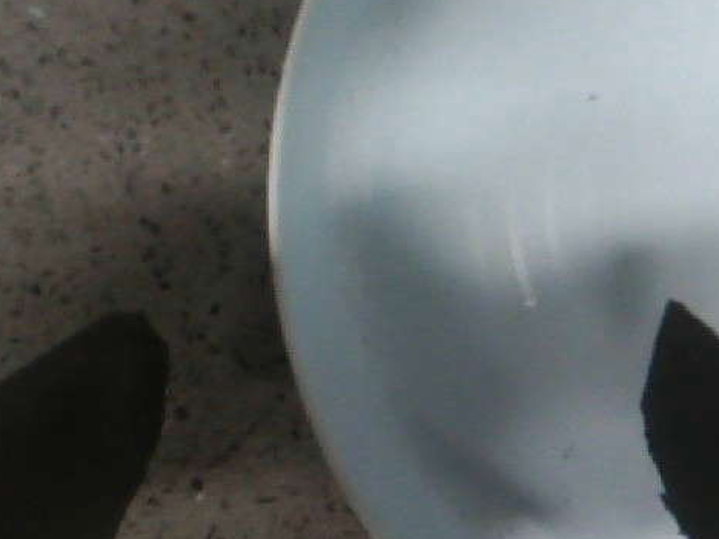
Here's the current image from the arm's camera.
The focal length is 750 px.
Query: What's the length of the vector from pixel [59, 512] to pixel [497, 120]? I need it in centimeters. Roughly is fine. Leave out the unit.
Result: 9
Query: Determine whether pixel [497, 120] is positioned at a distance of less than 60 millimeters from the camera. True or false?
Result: false
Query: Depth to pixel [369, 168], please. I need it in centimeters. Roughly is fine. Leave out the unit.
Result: 13
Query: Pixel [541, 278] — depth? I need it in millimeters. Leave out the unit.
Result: 139
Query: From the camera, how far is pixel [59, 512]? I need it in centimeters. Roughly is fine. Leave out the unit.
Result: 9
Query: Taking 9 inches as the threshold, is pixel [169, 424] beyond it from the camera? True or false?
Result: false
